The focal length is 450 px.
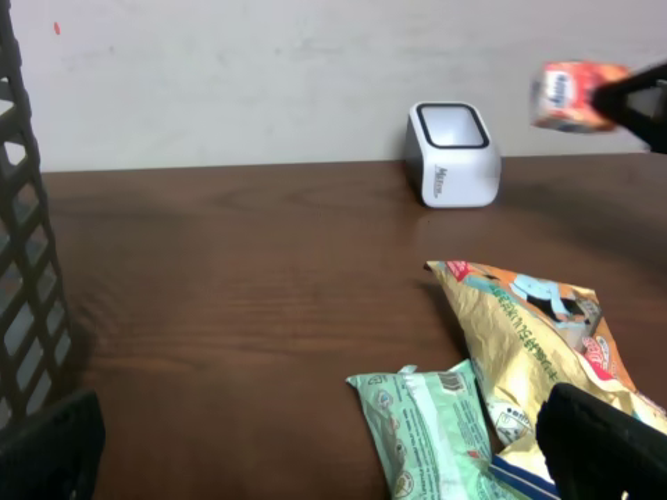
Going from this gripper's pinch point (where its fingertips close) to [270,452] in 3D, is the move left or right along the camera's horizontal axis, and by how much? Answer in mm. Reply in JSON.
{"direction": "left", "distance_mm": 32}

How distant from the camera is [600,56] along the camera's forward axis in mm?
598

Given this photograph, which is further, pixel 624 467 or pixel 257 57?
pixel 257 57

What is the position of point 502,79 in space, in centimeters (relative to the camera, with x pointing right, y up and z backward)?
(22.0, 22.3, -59.5)

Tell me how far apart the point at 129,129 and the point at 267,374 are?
0.41m

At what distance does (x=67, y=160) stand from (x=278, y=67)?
0.29 m

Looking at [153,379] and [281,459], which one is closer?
[281,459]

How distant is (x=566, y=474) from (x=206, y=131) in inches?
22.29

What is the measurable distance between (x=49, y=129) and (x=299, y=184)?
317 mm

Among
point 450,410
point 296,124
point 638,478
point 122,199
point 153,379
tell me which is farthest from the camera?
point 296,124

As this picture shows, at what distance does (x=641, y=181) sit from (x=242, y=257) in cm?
53.2

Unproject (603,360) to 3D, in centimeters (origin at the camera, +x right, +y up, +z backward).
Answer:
(15.9, -6.5, -26.9)

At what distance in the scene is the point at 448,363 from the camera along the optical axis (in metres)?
0.32

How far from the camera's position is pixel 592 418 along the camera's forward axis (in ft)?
0.26

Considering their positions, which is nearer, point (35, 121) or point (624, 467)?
point (624, 467)

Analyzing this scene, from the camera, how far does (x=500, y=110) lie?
2.029 ft

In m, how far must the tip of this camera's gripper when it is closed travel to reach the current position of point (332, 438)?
0.19

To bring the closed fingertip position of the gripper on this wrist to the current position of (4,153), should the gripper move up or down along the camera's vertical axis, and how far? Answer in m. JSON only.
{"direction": "up", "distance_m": 0.075}

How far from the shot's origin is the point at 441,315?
1.188ft

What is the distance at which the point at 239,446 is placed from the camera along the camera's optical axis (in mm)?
258

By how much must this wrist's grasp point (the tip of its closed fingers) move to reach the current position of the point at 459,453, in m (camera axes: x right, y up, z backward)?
(0.065, -0.065, -0.124)

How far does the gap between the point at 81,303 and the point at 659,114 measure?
447mm

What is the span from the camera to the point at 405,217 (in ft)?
1.61

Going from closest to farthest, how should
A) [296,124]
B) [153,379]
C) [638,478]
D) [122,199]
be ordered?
[638,478] < [153,379] < [122,199] < [296,124]

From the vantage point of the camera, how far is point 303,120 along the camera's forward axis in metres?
0.58

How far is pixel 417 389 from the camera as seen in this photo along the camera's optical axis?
0.26m

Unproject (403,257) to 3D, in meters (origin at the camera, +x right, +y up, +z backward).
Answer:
(0.066, -0.007, -0.427)
